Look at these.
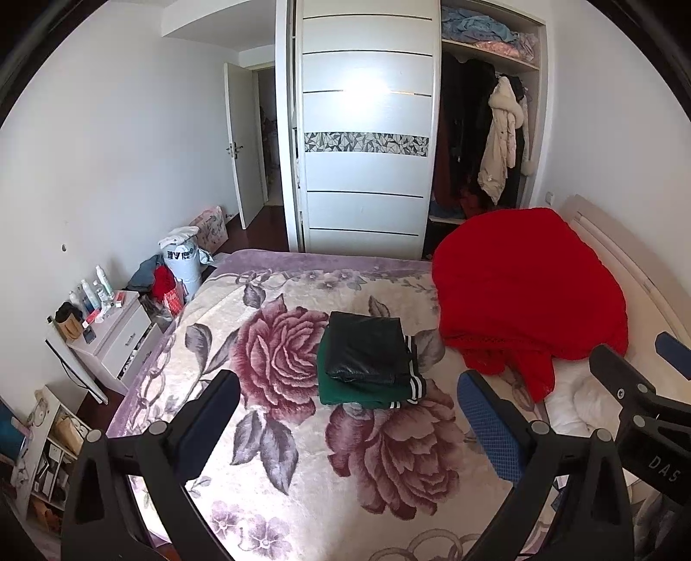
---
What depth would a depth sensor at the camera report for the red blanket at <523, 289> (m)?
0.71 m.
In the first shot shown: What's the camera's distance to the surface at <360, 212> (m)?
1.60 m.
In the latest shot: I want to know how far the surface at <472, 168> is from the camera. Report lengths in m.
1.49 m.
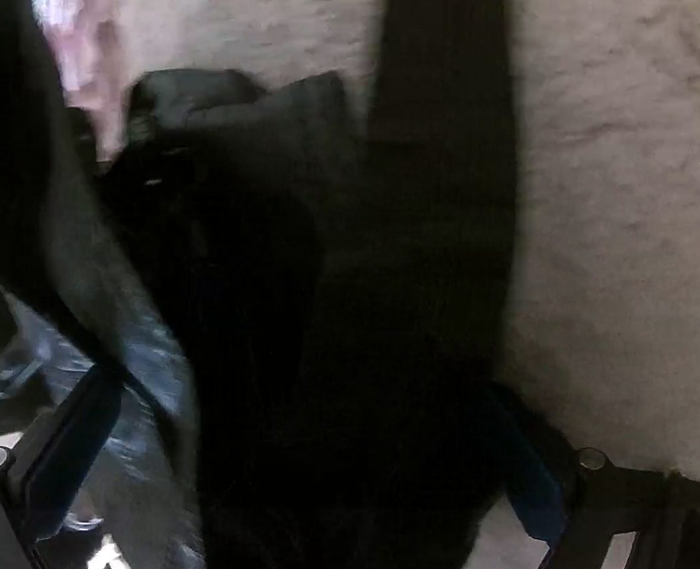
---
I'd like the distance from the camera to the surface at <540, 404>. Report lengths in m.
0.09 m.
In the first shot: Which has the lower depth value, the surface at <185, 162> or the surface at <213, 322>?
The surface at <213, 322>.
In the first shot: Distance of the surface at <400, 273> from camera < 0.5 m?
No.
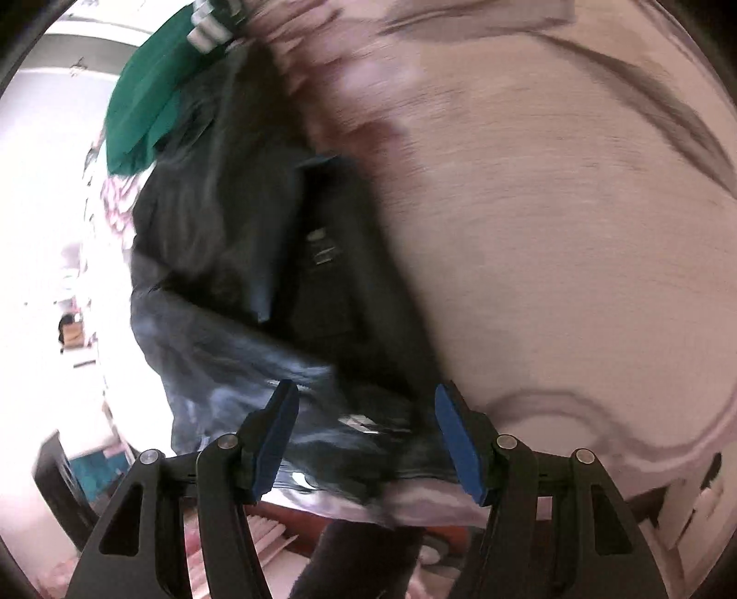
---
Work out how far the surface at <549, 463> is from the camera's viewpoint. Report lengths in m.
0.06 m.
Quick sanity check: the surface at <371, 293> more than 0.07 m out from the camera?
Yes.
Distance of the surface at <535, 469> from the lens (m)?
0.06 m.
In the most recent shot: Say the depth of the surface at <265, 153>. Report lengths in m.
0.18 m.
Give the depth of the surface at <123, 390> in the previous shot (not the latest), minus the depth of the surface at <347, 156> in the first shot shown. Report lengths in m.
-1.28 m.
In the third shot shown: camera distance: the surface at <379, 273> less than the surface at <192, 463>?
No.
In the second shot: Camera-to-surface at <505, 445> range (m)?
0.09 m.
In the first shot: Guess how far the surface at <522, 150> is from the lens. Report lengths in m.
1.24 m.
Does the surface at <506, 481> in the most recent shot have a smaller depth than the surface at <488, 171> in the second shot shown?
Yes.
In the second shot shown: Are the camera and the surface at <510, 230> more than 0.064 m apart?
Yes.
